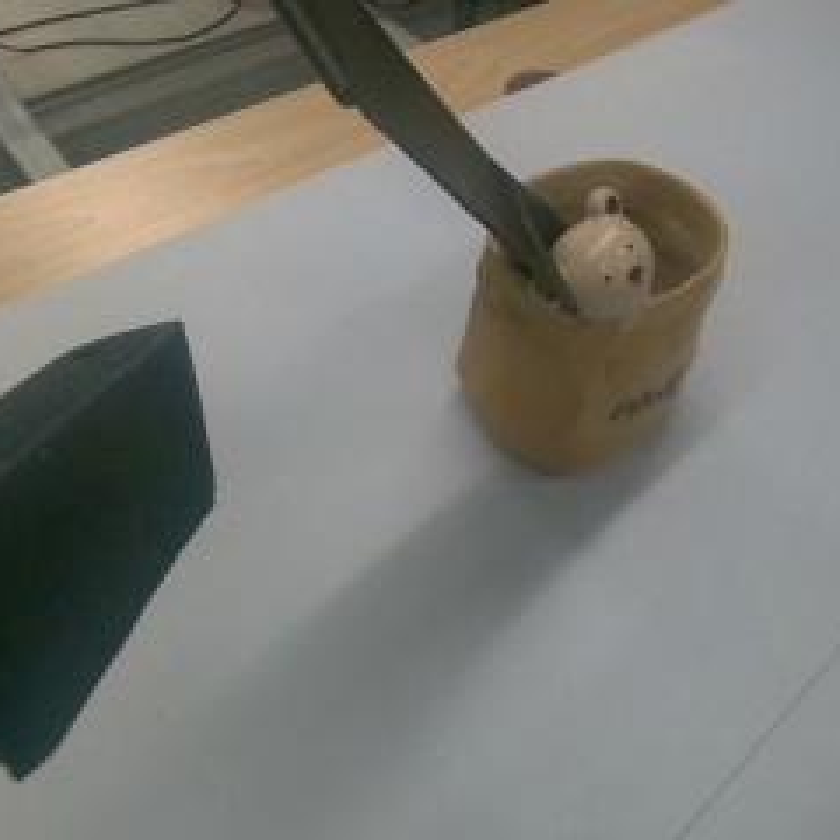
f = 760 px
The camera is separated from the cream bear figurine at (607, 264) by 7.5 inches.
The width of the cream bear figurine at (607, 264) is 0.9 inches.
